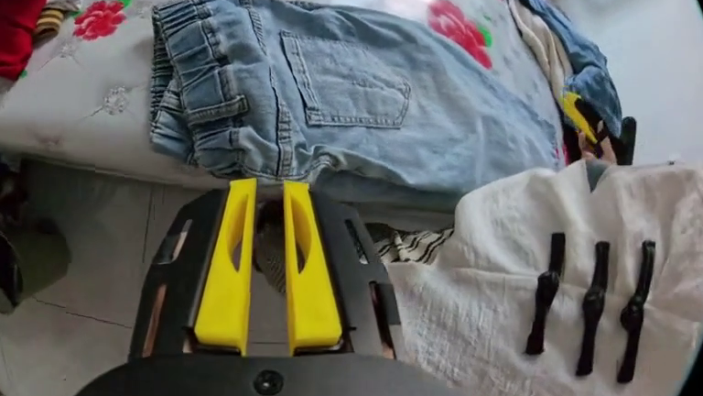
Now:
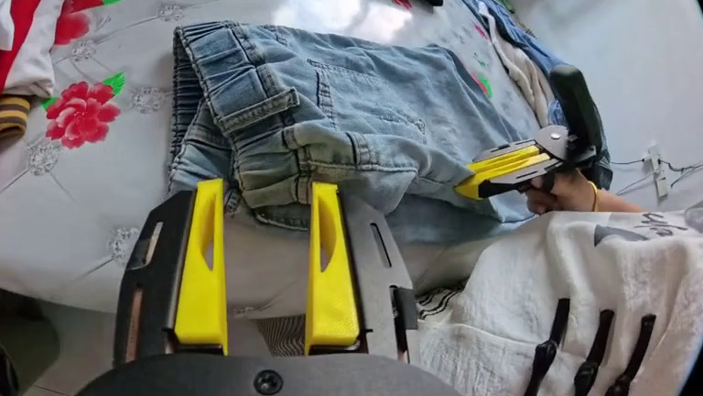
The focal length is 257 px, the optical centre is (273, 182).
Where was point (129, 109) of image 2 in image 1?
[133, 16]
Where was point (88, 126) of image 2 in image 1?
[103, 27]
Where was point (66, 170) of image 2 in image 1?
[84, 54]
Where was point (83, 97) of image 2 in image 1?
[102, 10]
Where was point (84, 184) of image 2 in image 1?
[94, 62]
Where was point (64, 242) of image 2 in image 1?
[73, 99]
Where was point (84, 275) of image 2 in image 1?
[82, 121]
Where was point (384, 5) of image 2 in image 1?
out of view
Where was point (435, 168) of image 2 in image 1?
moved
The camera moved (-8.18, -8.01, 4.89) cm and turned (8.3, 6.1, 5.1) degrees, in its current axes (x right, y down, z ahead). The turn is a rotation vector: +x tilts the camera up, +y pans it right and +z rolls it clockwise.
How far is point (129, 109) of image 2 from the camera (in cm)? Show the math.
Same point in image 1: (133, 16)
Lens distortion: too large to triangulate
Depth ≈ 19.5 cm
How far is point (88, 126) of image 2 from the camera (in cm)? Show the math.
Same point in image 1: (103, 27)
Lens distortion: too large to triangulate
Depth ≈ 17.9 cm
